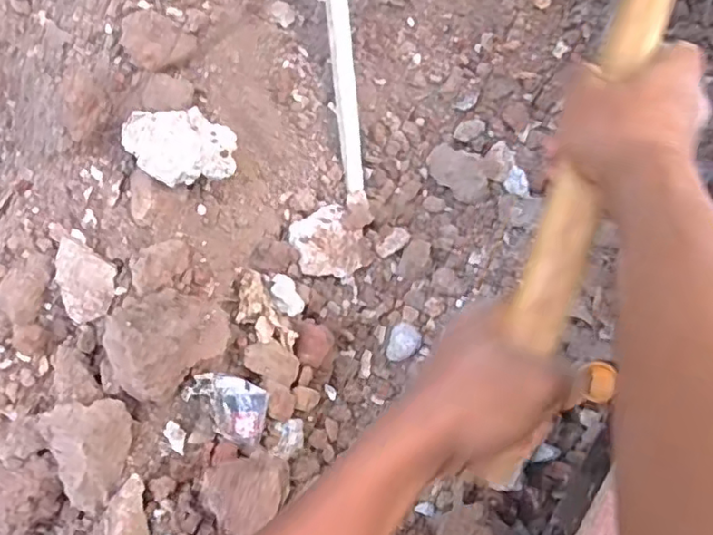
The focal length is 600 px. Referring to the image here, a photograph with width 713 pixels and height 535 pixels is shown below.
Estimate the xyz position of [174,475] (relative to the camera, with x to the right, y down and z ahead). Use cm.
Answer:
(-17.6, 20.1, 55.7)

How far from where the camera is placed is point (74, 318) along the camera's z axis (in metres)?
0.59

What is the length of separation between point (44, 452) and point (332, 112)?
494mm

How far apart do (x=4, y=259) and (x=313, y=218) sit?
34.2 centimetres

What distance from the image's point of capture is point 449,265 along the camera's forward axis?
2.474 feet

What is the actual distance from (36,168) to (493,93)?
556 millimetres

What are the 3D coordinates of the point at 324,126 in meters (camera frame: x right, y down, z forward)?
(-0.041, -0.170, 0.737)

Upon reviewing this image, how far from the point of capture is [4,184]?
64.0 centimetres

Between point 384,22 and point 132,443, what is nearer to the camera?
point 132,443

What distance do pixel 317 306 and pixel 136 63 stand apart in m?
0.32

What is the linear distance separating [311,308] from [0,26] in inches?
18.67

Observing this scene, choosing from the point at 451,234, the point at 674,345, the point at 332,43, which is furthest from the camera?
the point at 451,234

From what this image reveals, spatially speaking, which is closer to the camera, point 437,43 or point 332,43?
point 332,43

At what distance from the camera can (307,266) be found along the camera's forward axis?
68.5 cm

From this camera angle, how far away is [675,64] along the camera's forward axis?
367 millimetres

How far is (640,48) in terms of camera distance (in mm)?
401

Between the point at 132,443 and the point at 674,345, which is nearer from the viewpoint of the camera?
the point at 674,345

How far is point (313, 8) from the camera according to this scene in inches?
28.35

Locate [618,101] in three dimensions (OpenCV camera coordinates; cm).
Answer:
(14.1, -8.9, 34.1)

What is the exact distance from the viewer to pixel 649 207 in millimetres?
308

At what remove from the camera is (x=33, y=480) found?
1.777 feet

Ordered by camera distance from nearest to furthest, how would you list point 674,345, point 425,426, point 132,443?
1. point 674,345
2. point 425,426
3. point 132,443

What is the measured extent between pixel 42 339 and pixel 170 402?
151mm
